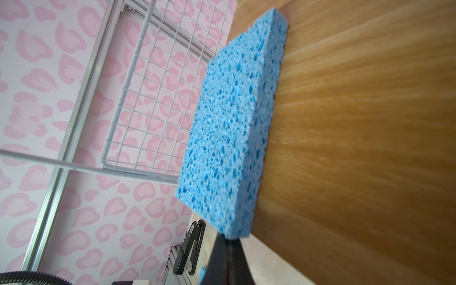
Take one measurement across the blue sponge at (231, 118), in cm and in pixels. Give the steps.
True span ~ 11.5 cm
Opposite edges: (210, 224), (249, 28)
Apparent span = sqrt((249 - 210)**2 + (224 - 28)**2) = 200 px
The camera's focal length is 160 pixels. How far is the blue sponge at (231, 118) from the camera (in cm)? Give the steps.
Distance = focal length * true span / apparent span = 160 * 11.5 / 200 = 9.2 cm
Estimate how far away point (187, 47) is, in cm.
58.0
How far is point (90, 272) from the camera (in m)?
0.51
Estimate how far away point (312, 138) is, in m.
0.07
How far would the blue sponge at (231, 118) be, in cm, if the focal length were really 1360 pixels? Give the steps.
Distance = focal length * true span / apparent span = 1360 * 11.5 / 200 = 78.2 cm
